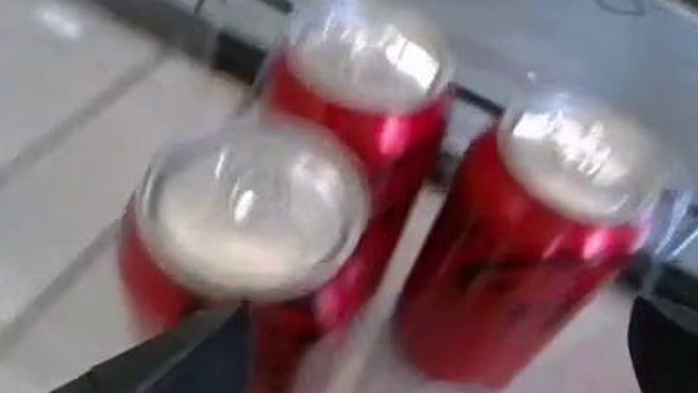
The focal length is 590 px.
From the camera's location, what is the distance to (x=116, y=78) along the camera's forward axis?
357 mm

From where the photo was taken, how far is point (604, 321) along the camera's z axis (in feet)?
1.00

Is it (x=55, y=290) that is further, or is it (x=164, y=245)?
(x=55, y=290)

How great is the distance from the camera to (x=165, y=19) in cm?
38.4

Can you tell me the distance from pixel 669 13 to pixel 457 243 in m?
2.90

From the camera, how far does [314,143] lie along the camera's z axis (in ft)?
0.57

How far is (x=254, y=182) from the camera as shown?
6.31 inches

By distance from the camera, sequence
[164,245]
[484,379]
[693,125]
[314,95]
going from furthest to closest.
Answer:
[693,125] > [484,379] > [314,95] > [164,245]

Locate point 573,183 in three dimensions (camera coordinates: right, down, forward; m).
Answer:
(0.071, -0.004, 0.180)

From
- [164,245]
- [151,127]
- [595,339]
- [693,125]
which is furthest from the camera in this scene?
[693,125]

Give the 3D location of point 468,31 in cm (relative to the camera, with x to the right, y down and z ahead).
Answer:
(43.5, -59.3, 212.6)

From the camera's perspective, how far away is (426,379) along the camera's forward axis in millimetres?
265

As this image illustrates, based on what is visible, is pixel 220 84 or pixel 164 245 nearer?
pixel 164 245

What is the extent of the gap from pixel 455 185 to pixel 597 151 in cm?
4.9

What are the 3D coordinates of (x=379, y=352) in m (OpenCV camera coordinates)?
(0.015, 0.072, 0.271)

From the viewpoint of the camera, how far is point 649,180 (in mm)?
194

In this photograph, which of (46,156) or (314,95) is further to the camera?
(46,156)

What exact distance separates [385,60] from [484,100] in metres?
1.75

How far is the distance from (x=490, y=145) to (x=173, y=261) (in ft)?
0.35

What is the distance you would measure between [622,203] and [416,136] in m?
0.07

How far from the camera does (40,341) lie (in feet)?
0.82

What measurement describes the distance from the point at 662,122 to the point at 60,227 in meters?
2.15

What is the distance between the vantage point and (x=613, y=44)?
2.30 metres
